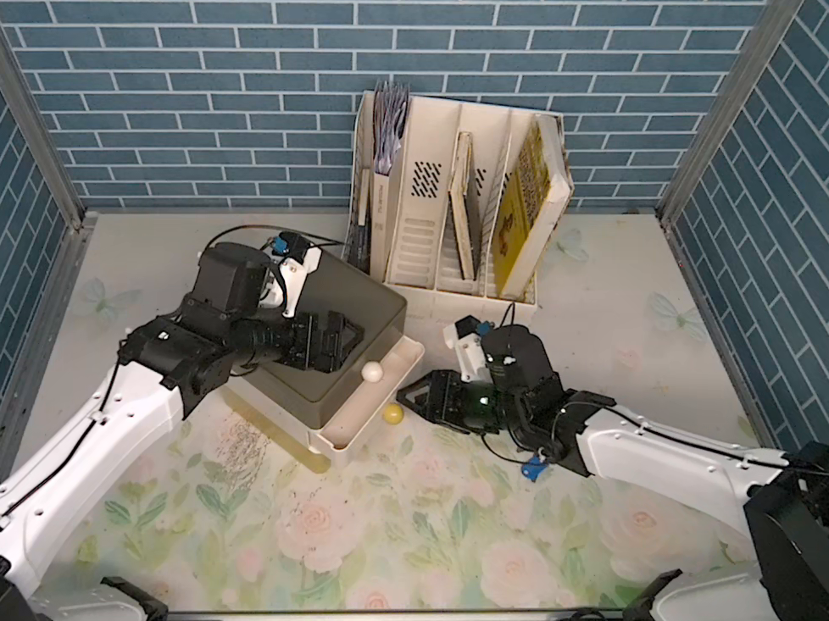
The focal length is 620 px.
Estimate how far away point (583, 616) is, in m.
0.76
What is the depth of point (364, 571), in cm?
81.9
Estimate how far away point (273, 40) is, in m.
0.99
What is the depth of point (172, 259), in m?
1.16
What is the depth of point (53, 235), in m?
1.20
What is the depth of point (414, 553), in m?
0.83
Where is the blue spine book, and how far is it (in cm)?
(369, 239), 94.6 cm
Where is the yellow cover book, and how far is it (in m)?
(539, 195), 0.921 m
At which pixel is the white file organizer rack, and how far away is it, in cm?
(449, 202), 99.7 cm
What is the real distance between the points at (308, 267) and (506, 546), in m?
0.48
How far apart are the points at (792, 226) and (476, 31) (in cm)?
55.7
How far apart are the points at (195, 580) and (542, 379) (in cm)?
51.6
